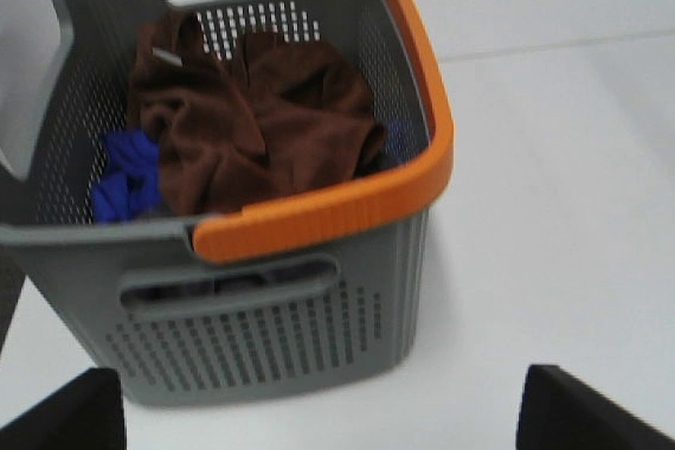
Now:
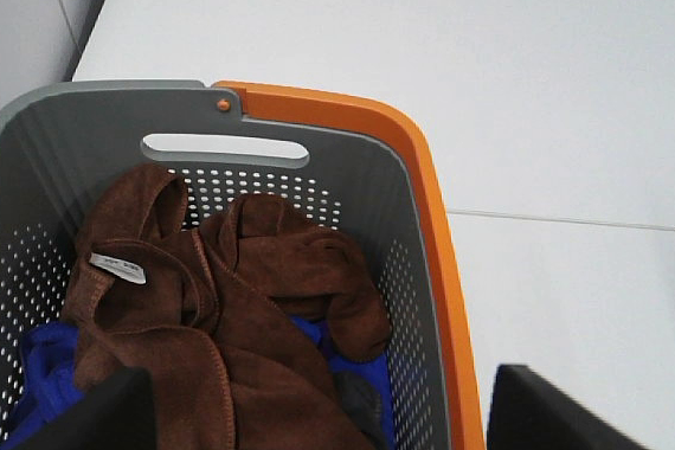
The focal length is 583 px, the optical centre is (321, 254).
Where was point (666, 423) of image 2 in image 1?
[614, 147]
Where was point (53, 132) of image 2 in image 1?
out of view
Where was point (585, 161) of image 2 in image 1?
[518, 15]
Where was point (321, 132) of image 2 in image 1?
out of view
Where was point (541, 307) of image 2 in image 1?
[499, 101]
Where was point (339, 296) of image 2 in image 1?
[327, 73]
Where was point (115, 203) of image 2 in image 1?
[151, 40]
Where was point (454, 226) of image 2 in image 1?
hidden
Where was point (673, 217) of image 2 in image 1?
[596, 33]
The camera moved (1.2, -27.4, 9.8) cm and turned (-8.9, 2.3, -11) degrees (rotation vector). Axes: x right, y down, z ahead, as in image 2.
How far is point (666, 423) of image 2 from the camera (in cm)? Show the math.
Same point in image 1: (614, 147)
Lens distortion: small
Corrected for the turn = (614, 147) rotated by (8.9, -2.3, 11) degrees = (618, 111)
Disparity in y = 111 - 423 = -312 px
Pixels from centre = 111 - 254 = -143 px
Depth = (focal length × move down - pixels from centre × move ahead) / disparity = (583 × (-27.4) - (-143) × 9.8) / (-312) = (-15974.2 - (-1401.4)) / (-312) = -14572.8 / (-312) = 46.7 cm
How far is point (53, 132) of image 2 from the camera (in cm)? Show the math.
Same point in image 1: out of view, so can't triangulate
Estimated depth ≈ 37.3 cm
